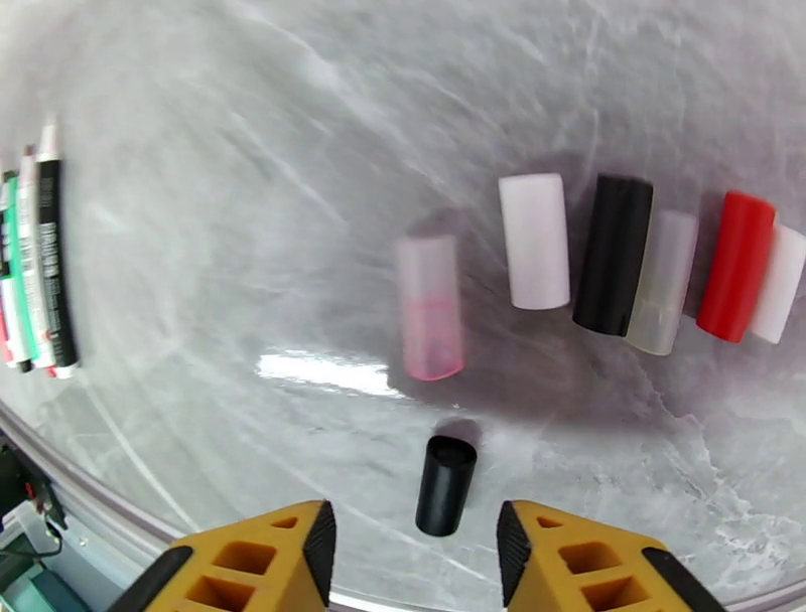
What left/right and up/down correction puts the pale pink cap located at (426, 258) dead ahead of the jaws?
right by 0.0 in, up by 1.9 in
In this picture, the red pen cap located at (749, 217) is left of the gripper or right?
right
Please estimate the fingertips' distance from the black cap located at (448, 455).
1.2 in
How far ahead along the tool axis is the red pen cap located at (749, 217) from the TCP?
0.9 in
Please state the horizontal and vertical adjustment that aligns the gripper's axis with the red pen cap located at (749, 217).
right by 3.2 in, up by 2.7 in
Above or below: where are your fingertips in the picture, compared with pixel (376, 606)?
above
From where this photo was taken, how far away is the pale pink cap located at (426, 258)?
4.1 in
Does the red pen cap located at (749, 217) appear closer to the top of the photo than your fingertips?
yes
